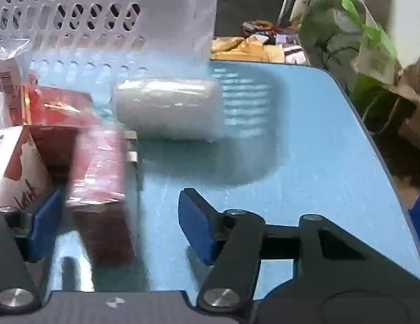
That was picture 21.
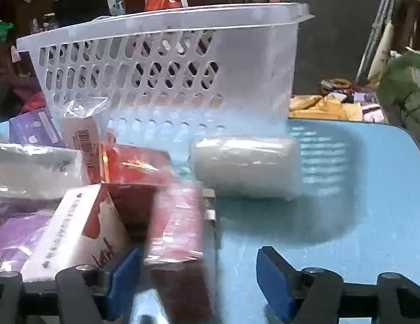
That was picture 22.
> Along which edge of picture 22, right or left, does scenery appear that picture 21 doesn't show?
Left
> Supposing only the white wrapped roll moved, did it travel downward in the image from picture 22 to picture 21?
No
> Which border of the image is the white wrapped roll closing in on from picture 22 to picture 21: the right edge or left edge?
Left edge
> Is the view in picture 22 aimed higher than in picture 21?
Yes
